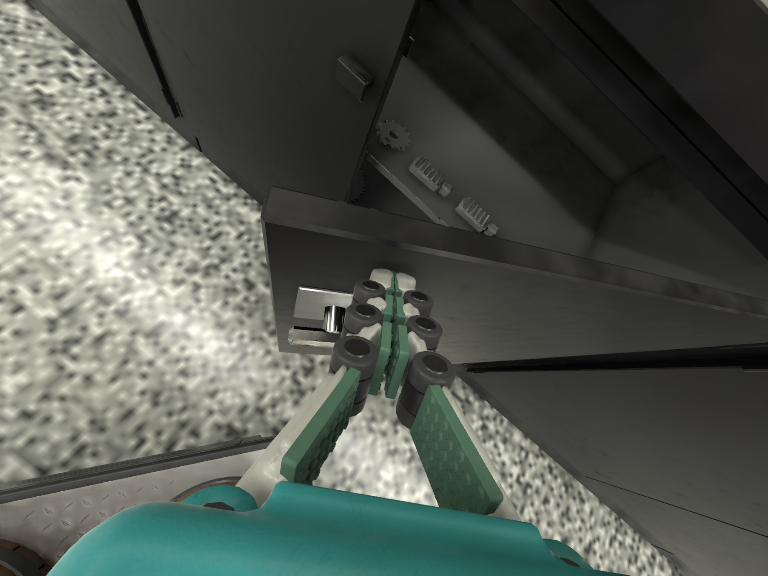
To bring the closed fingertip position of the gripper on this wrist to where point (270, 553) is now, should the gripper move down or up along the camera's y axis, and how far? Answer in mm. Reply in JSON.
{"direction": "down", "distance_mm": 23}

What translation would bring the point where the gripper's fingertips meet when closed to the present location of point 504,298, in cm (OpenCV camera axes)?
(8.5, 0.0, 5.6)

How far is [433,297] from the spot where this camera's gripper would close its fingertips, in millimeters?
70

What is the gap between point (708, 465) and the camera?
55.1cm

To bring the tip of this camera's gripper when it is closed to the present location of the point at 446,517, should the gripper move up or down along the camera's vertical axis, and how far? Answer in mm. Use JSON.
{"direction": "down", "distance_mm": 29}

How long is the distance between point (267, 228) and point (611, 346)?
1.610 feet

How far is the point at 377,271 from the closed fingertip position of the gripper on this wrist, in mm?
18

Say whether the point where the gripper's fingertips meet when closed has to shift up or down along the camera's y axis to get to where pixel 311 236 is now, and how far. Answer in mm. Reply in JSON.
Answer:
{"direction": "up", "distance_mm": 31}

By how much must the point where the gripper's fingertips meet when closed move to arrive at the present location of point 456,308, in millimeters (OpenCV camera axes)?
(58, 10, 89)

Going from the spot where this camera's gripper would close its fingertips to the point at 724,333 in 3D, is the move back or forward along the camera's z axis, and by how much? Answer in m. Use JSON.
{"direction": "forward", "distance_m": 0.141}

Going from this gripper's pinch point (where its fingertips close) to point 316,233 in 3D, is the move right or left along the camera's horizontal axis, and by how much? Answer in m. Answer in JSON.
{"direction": "left", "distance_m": 0.033}

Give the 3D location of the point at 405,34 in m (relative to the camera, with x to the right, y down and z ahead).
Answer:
(0.025, -0.293, 0.327)

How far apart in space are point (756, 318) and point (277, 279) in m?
0.376

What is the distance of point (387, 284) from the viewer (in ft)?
0.459

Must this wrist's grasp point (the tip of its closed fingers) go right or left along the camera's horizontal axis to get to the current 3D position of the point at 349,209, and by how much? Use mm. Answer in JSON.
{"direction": "left", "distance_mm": 19}

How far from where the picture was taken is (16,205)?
0.790 meters

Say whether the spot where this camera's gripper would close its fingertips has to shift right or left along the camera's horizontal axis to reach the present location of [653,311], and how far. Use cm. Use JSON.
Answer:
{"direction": "right", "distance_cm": 20.9}

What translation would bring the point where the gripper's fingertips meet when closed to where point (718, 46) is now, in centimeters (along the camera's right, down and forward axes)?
(22.9, -17.5, 4.7)

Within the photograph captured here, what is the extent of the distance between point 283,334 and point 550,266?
37.8 centimetres

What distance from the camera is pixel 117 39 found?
0.718 m
